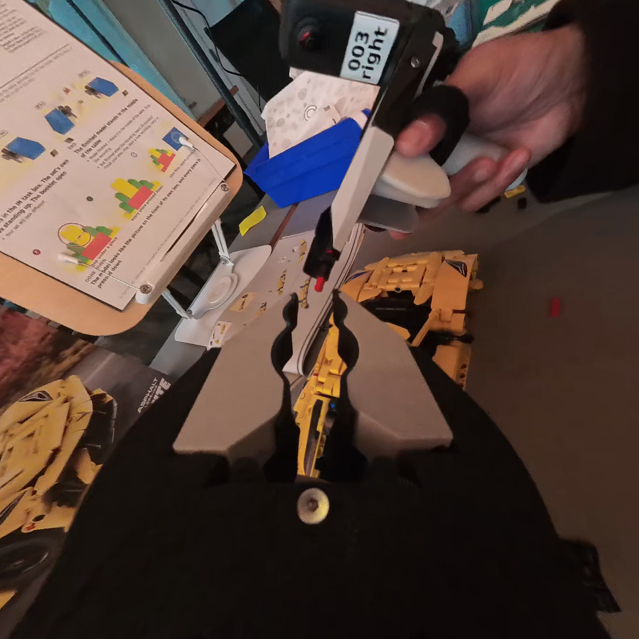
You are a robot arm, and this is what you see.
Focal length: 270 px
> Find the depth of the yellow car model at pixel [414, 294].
239 millimeters, roughly.
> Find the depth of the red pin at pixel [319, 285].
152 millimeters, roughly.
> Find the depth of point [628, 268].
195 millimeters, roughly.
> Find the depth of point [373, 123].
140 millimeters, roughly.
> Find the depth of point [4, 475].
269 millimeters, roughly.
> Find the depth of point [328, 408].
189 millimeters, roughly.
